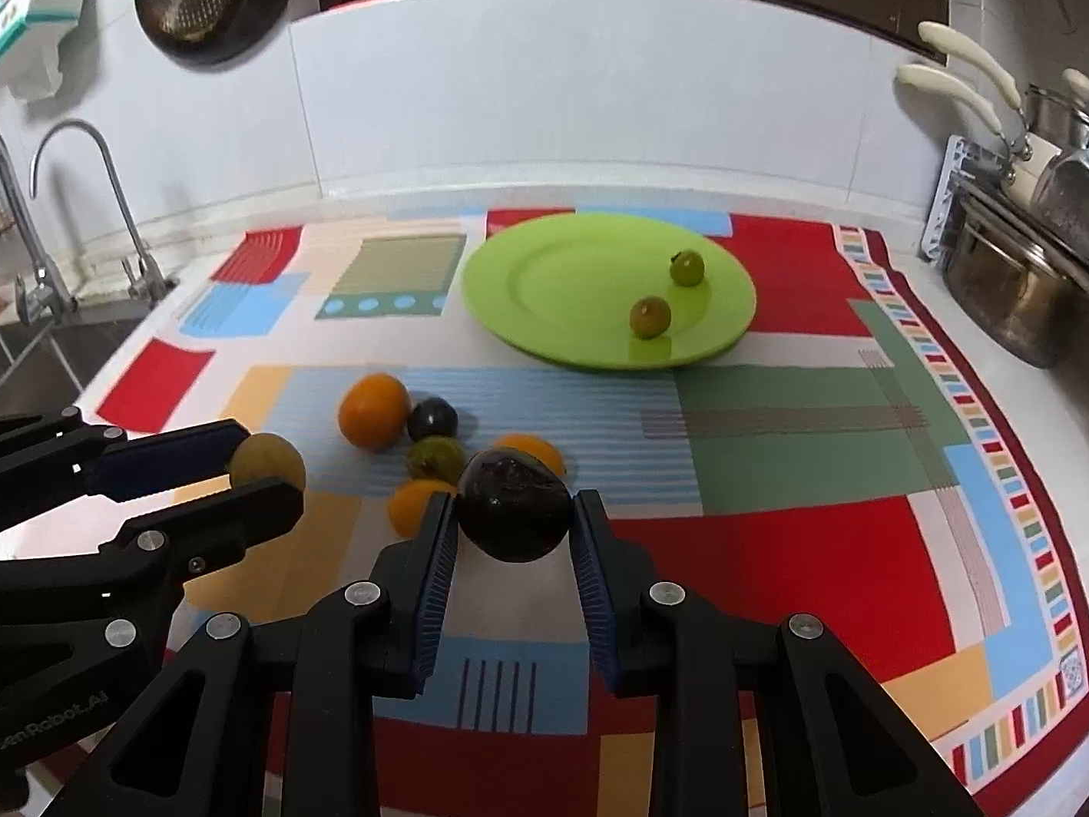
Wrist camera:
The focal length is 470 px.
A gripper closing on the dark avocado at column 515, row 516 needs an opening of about 3 centimeters.
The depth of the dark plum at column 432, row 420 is 23 centimeters.
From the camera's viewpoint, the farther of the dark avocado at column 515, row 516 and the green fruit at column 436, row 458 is the green fruit.
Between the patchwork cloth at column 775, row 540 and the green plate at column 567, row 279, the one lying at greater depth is the green plate.
